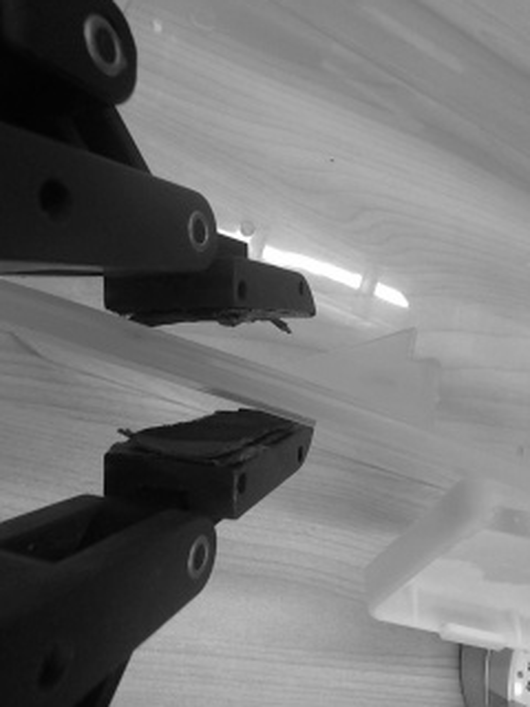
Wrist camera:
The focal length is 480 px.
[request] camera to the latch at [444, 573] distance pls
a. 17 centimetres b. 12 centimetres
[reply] b. 12 centimetres
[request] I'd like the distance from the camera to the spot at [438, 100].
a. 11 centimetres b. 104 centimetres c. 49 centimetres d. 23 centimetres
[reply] d. 23 centimetres
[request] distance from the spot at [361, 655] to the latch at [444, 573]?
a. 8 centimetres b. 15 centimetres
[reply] a. 8 centimetres
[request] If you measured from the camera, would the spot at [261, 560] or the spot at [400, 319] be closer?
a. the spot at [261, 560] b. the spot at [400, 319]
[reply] a. the spot at [261, 560]
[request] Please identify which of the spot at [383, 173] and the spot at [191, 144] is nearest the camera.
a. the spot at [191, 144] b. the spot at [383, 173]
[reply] a. the spot at [191, 144]
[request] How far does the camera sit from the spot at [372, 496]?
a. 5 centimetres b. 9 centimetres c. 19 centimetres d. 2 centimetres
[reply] c. 19 centimetres
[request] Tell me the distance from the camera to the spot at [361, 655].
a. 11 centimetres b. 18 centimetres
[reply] b. 18 centimetres
